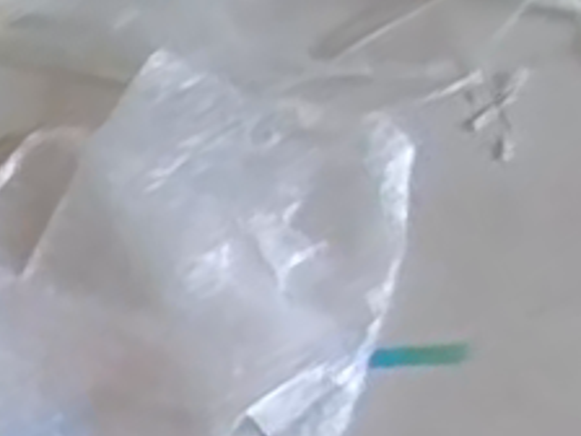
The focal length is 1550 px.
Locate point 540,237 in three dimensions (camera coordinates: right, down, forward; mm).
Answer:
(198, 16, 1261)

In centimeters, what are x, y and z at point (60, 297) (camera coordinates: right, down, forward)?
(-17.5, 6.0, 117.4)

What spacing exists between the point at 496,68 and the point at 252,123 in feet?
0.675

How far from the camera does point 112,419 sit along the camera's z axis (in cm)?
113.9

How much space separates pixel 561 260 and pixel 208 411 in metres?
0.314

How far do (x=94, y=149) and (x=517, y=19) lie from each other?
1.199 feet

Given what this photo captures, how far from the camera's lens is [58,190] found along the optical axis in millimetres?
1288

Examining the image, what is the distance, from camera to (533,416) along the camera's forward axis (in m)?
1.197

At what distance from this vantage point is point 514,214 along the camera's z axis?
1269mm

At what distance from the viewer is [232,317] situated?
116.1 cm

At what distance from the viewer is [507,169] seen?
4.245 feet

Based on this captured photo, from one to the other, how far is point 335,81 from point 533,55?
16.1cm

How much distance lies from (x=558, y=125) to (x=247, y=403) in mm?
360

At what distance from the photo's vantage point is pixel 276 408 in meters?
1.123

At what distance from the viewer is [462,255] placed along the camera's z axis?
127.4 cm

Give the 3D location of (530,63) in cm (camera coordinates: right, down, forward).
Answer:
(19.2, -12.4, 128.7)

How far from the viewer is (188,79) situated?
1.317m

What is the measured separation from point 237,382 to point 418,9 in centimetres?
39.2
